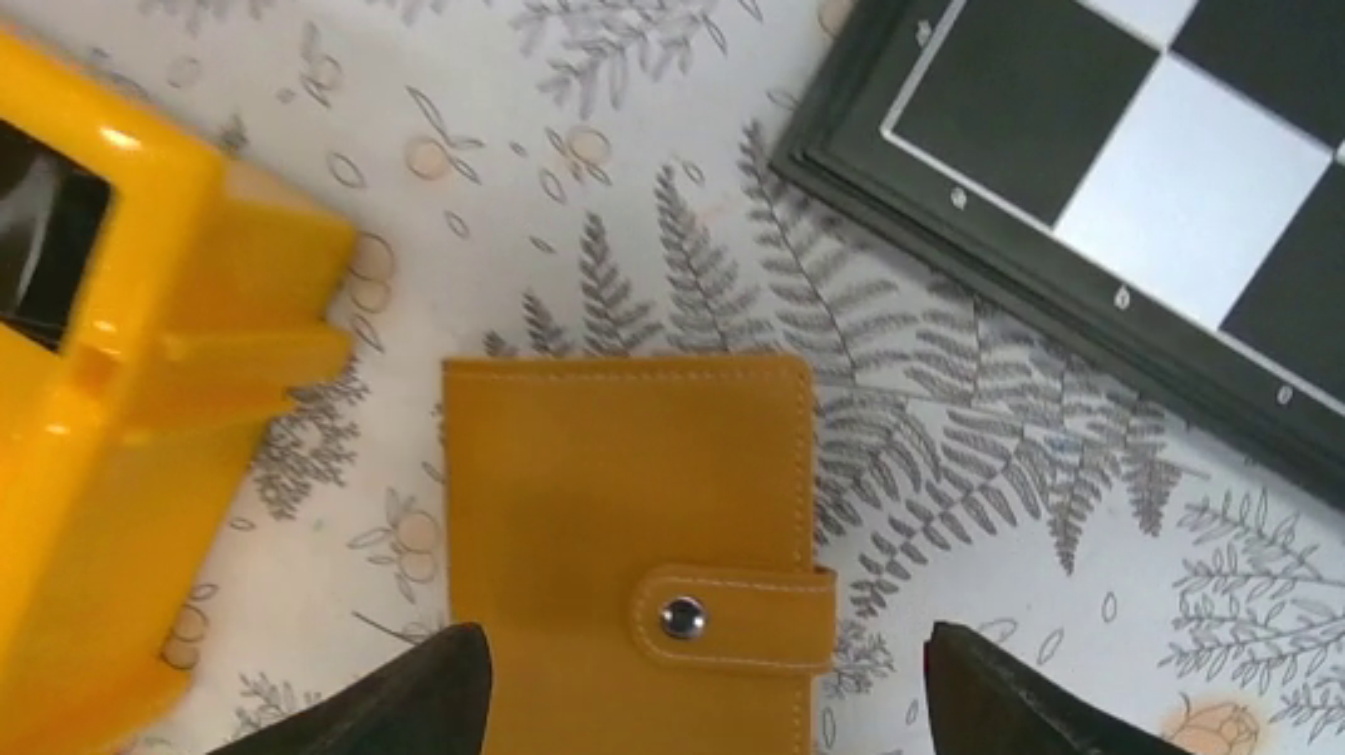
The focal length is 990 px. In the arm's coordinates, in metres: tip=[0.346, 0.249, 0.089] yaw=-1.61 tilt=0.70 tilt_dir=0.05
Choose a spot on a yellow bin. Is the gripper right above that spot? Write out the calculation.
Yellow bin: at (119, 284)
Where the gripper would land: (724, 580)
Error right in the picture ≈ -0.079 m
Error up in the picture ≈ 0.054 m
Picture right, in the arm's axes = (cos(yaw), sin(yaw)) = (cos(-1.61), sin(-1.61)) = (-0.039, -0.999)
Picture up, in the arm's axes = (-sin(yaw), cos(yaw)) = (0.999, -0.039)
Move = error right × picture right + error up × picture up = -0.079 × (-0.039, -0.999) + 0.054 × (0.999, -0.039) = (0.057, 0.077) m
Target = tip + move = (0.346, 0.249) + (0.057, 0.077) = (0.403, 0.326) m
Distance to move = √(0.057² + 0.077²) = 0.096 m
Lined up (within 0.02 m)? 0.096 ≥ 0.02, so no
